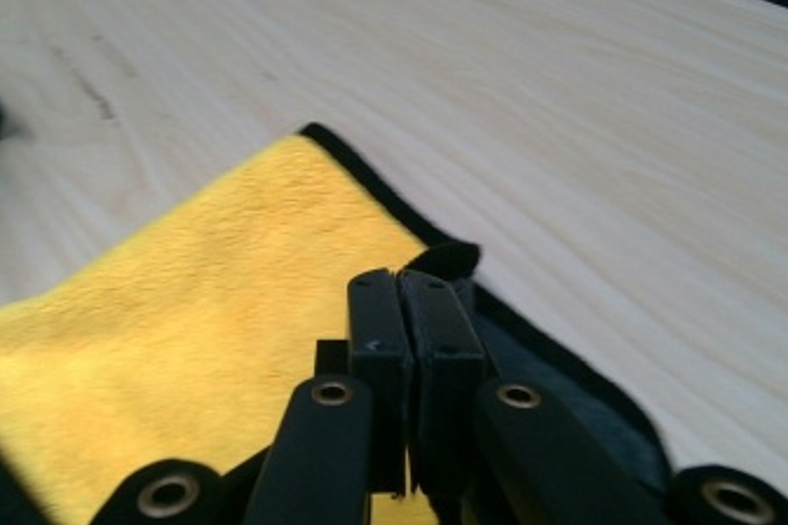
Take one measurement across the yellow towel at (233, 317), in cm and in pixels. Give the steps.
Actual size ≈ 14.8 cm
Opposite edges: (4, 454), (395, 221)
Size in the image = √((395 − 4)² + (454 − 221)²) = 455 px
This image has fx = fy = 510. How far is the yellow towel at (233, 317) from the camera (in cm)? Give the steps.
Depth = focal length × actual size / size in the image = 510 × 14.8 / 455 = 16.6 cm
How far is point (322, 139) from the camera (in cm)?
20.1
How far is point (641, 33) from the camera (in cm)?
28.2
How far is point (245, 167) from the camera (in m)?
0.199
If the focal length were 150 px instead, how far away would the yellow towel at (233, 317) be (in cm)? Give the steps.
Depth = focal length × actual size / size in the image = 150 × 14.8 / 455 = 4.9 cm
